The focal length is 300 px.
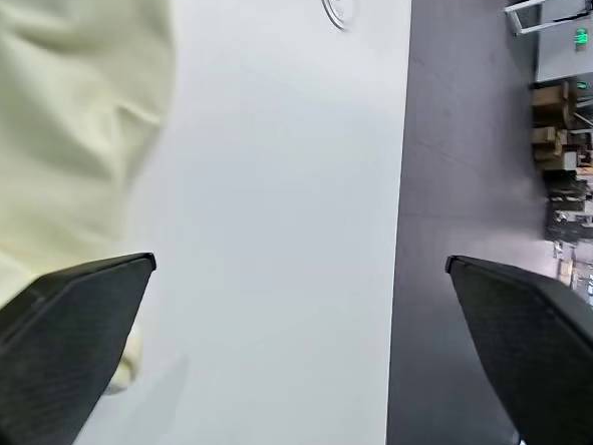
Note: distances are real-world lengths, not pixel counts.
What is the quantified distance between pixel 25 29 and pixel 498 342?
21.7 centimetres

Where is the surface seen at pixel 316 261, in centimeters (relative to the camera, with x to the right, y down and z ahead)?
(2.0, 3.9, 30.2)

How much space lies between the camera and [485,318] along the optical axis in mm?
78

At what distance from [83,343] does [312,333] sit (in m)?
0.259

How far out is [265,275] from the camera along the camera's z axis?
25.7cm

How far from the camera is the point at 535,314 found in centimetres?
5.9

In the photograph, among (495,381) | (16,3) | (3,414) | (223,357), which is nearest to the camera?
(3,414)

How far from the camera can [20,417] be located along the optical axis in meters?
0.051

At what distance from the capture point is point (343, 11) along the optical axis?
30.8cm

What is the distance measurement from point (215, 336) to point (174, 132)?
0.145m

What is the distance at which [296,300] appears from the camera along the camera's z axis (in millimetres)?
285

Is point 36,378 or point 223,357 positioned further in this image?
point 223,357

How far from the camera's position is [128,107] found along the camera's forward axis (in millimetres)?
173

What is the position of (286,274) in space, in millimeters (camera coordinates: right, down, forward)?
(-9, 47, 274)

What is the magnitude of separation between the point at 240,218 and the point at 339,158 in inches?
5.32

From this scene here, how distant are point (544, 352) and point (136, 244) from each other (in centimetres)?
19.0

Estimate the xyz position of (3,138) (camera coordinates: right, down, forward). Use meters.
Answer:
(-0.129, -0.037, 0.138)

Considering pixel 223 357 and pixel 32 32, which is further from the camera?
pixel 223 357

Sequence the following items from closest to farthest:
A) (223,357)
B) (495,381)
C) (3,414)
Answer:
(3,414) < (495,381) < (223,357)

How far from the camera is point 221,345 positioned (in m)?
0.229

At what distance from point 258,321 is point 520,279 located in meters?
0.217

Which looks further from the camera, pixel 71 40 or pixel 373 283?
pixel 373 283

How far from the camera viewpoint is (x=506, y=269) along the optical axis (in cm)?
7.4
